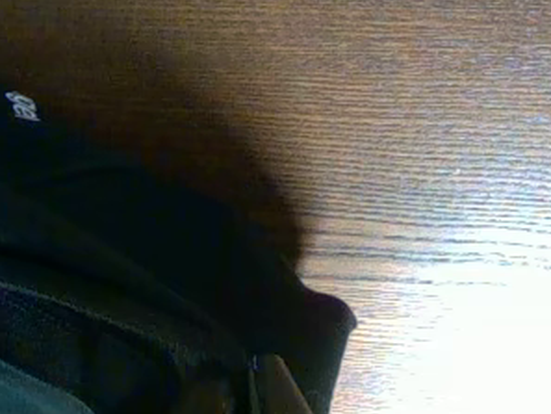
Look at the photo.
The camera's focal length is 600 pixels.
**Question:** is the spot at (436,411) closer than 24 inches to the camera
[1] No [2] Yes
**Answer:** 2

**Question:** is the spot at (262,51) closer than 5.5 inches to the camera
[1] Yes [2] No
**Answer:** 2

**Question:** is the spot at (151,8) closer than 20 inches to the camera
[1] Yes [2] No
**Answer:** 1

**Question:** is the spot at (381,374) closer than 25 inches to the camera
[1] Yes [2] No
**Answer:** 1

